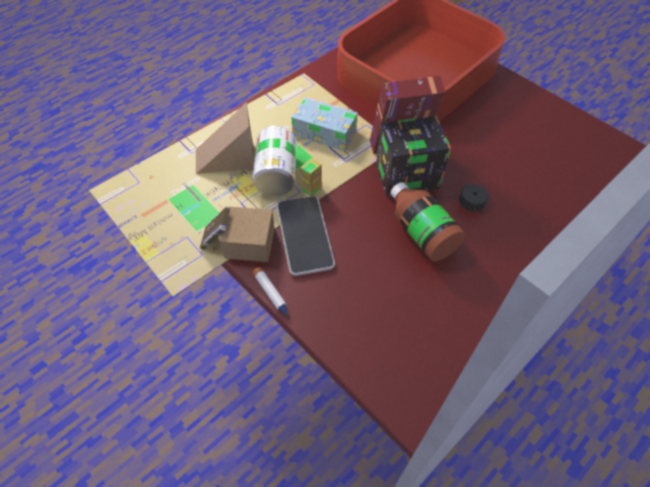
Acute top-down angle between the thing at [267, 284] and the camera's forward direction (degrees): 33°
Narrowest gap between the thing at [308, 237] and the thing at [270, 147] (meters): 0.012 m
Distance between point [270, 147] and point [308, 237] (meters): 0.176 m
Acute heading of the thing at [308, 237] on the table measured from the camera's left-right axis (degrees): 78°
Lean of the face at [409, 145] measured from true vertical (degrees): 90°
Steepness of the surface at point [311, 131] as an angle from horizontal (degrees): 90°
